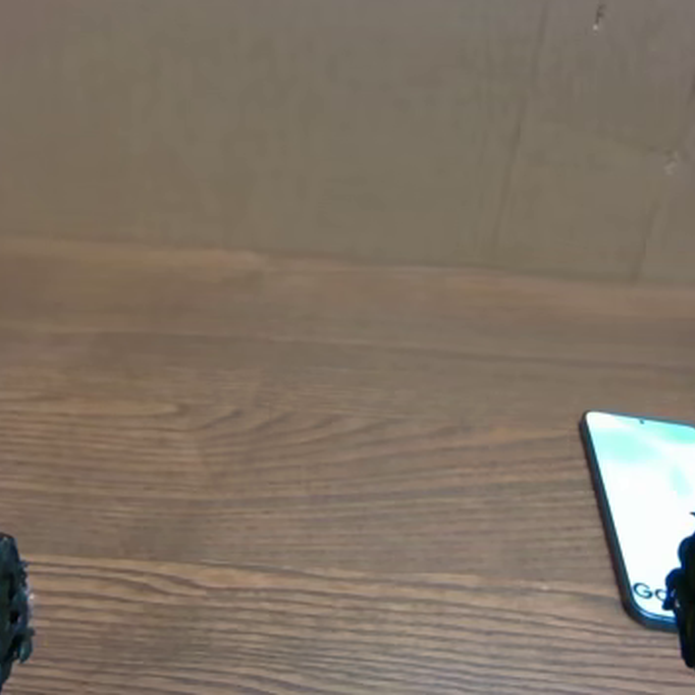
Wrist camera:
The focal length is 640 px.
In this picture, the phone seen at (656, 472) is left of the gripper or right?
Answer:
Right for the phone seen at (656, 472).
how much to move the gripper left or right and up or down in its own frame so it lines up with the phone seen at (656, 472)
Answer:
It's 18.7 cm to the right and 15.6 cm down.
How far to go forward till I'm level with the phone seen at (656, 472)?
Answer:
22.6 cm or so.
